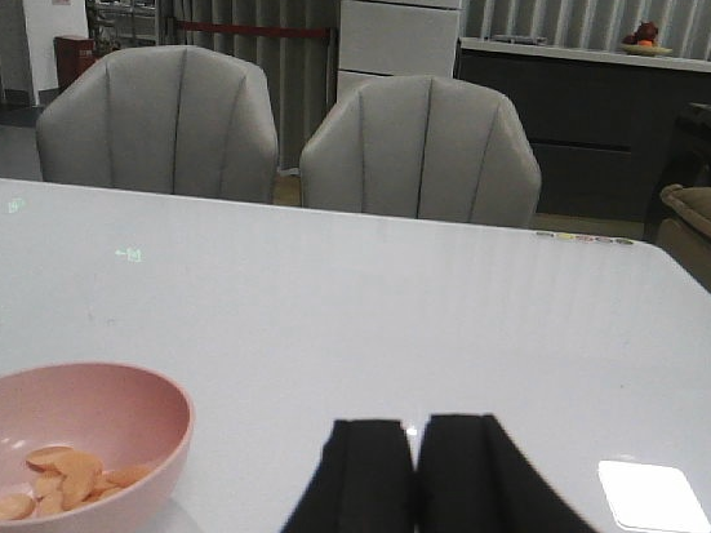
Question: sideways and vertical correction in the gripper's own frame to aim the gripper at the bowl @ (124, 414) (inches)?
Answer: left by 6.7 in, then down by 5.2 in

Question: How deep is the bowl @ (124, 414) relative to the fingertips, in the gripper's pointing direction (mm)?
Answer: 233 mm

